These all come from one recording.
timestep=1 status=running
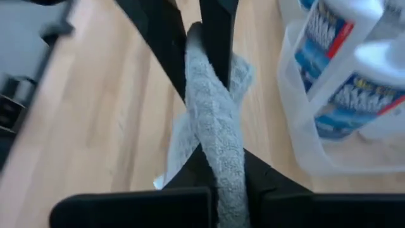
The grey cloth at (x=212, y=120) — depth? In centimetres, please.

Approx. 8.0 cm

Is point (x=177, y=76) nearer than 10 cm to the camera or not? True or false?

True

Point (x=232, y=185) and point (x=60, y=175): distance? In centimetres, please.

Approx. 28.3 cm

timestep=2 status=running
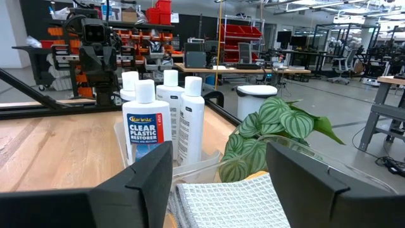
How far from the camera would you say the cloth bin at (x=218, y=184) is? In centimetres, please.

Approx. 23.9 cm

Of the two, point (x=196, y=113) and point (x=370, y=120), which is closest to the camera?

Point (x=196, y=113)

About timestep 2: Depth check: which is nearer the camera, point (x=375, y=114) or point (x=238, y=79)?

Point (x=375, y=114)

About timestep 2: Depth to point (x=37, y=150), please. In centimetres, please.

Approx. 44.6 cm

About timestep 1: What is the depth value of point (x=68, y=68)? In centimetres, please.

Approx. 33.6 cm

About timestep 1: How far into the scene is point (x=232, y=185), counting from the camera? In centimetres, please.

Approx. 6.9 cm

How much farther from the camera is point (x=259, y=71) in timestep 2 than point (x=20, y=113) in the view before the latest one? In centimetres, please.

231.2 cm

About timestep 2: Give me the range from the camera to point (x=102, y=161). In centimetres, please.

Approx. 41.6 cm

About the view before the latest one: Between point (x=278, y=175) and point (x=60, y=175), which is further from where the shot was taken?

Point (x=60, y=175)

